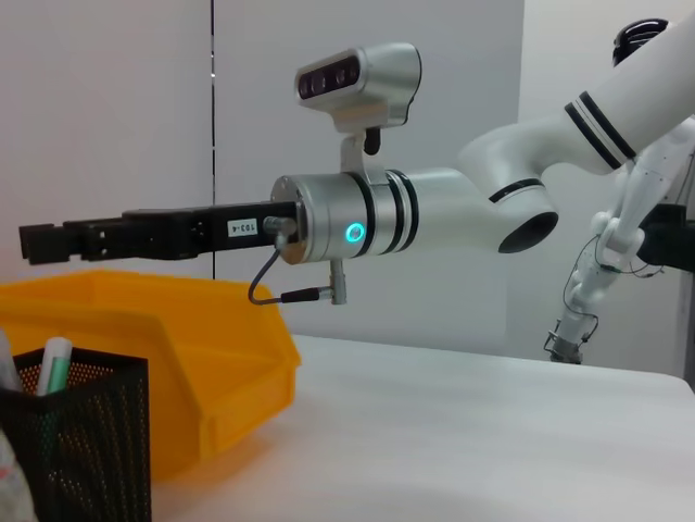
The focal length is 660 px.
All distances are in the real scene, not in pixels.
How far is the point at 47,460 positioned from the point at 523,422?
409 mm

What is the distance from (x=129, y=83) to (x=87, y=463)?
0.50 metres

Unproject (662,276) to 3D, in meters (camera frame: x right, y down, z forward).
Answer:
(1.120, 0.046, 2.321)

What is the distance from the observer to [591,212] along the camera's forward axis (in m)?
2.40

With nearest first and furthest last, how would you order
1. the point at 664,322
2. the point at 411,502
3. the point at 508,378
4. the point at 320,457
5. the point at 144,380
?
the point at 144,380, the point at 411,502, the point at 320,457, the point at 508,378, the point at 664,322

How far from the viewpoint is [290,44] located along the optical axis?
2.752 ft

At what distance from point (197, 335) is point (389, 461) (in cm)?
19.3

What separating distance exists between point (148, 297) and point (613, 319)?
2145 mm

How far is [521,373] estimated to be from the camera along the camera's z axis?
735 millimetres

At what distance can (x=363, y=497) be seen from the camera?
17.41 inches

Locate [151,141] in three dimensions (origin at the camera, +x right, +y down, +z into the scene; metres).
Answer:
(-0.217, -0.140, 0.763)

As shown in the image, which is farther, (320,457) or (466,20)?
(466,20)

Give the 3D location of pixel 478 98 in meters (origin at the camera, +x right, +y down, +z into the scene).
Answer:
(0.165, -0.198, 0.797)

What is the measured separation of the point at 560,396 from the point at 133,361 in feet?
1.48

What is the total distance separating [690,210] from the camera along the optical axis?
201.6 centimetres

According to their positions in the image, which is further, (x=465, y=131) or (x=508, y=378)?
(x=465, y=131)

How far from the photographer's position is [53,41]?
2.022ft

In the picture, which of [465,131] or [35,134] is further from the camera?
[465,131]

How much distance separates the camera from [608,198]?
237.5cm

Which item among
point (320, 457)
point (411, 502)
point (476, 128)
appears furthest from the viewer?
point (476, 128)

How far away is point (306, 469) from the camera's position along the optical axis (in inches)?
19.00

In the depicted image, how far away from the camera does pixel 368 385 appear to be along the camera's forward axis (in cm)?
67.8

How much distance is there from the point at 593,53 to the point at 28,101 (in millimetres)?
2164
